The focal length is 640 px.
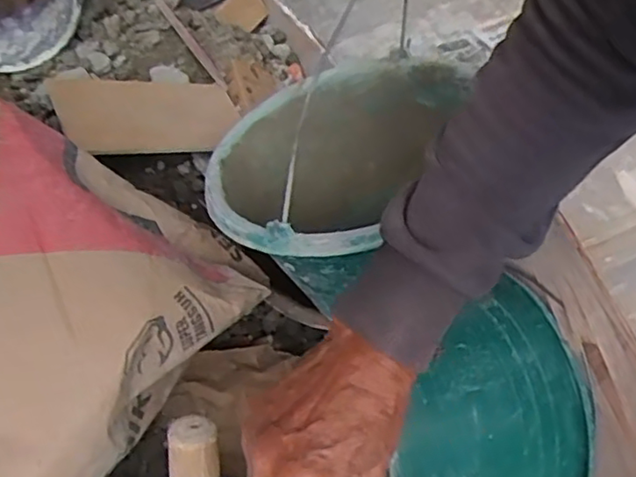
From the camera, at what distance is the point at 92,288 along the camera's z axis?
47.6 cm

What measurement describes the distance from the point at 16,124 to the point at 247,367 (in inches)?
13.47

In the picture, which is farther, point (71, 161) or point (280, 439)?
point (71, 161)

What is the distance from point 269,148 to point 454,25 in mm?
880

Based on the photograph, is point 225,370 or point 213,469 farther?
point 225,370

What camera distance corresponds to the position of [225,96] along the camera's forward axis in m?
0.854

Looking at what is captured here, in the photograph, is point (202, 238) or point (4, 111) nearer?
point (4, 111)

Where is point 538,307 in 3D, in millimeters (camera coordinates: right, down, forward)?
(202, 63, 590)

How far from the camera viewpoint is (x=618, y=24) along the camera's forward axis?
0.298 meters

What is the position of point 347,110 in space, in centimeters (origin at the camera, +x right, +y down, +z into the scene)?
(3.1, -13.2, 66.6)

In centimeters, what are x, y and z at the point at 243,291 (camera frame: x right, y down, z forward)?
(-6.4, 4.6, 55.3)

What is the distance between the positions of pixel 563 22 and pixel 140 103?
0.572 meters

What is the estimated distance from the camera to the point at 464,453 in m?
0.555

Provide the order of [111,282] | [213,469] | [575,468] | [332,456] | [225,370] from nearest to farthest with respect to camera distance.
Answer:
[332,456] → [213,469] → [111,282] → [575,468] → [225,370]

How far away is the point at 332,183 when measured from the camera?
69.8 cm

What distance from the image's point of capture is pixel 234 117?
2.767ft

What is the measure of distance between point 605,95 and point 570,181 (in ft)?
0.165

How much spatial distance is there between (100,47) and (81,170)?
0.352 m

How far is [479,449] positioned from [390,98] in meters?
0.349

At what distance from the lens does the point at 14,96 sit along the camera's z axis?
0.782 meters

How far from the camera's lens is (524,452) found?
1.858 feet

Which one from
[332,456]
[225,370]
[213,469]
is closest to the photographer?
[332,456]

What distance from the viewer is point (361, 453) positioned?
1.047ft
